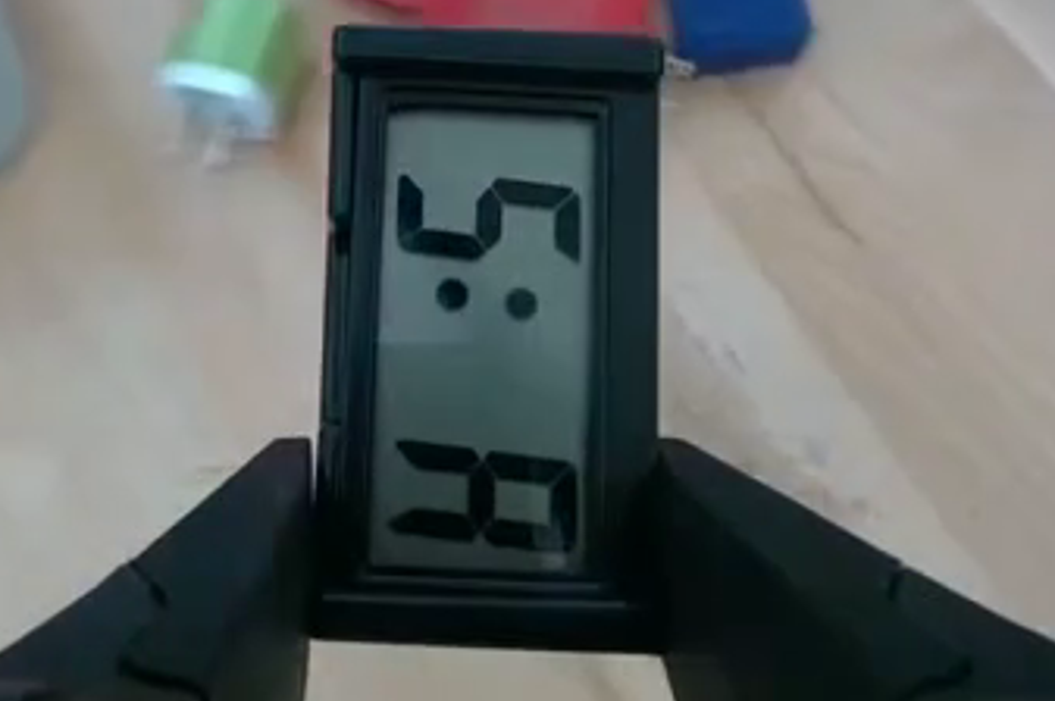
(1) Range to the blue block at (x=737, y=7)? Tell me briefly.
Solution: Roughly 268 mm.
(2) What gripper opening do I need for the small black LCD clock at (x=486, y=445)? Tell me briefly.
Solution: Maybe 33 mm.
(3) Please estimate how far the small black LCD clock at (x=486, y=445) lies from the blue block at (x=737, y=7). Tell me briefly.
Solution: Close to 209 mm.
